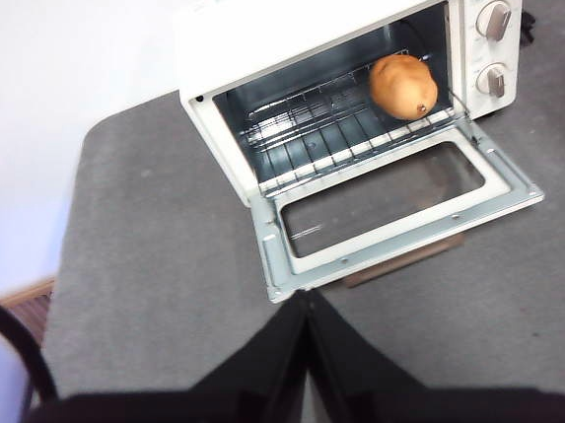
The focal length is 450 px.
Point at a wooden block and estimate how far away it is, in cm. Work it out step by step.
Location: (365, 275)
Edge pixels: (344, 283), (463, 236)
Size in pixels = sqrt((463 - 344)^2 + (283 - 236)^2) = 128 px
Real size: about 14.0 cm
Depth = focal length * real size / size in pixels = 450 * 14.0 / 128 = 49.2 cm
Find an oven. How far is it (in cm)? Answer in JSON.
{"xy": [350, 186], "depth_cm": 58.3}
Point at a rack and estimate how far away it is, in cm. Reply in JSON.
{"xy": [311, 133], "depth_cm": 61.1}
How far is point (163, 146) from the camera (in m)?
0.768
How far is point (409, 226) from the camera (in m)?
0.463
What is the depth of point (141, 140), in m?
0.799
